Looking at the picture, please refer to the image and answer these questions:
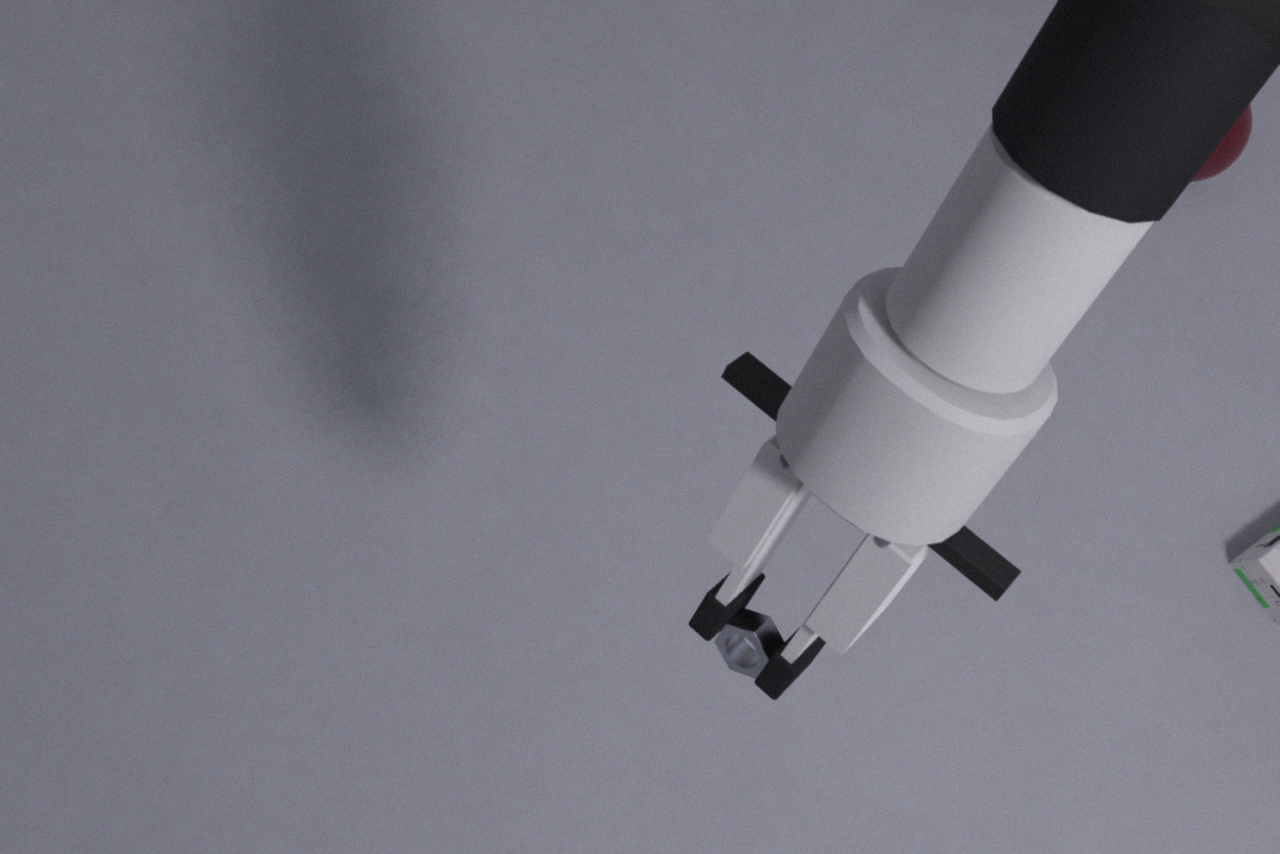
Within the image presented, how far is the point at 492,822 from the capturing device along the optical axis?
2.538ft

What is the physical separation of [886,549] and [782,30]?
544 mm

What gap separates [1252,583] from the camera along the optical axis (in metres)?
0.79

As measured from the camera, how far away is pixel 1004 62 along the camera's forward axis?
33.36 inches

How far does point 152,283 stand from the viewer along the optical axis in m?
0.82

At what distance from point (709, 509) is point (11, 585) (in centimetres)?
40.7

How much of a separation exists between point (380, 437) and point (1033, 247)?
55.4 centimetres

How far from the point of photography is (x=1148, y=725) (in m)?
0.78

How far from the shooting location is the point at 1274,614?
2.579ft

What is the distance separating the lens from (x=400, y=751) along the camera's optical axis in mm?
780

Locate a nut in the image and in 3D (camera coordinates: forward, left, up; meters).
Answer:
[754,632], at (0.445, -0.037, -0.067)

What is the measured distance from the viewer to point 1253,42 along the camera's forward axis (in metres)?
0.27

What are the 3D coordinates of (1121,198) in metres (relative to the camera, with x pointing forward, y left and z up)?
(0.300, -0.105, 0.050)

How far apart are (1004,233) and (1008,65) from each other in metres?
0.58

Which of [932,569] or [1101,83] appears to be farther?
[932,569]

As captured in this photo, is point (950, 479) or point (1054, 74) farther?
point (950, 479)

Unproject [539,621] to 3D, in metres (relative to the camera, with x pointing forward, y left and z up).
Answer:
(0.792, 0.058, -0.112)

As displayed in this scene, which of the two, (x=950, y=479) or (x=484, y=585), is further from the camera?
(x=484, y=585)
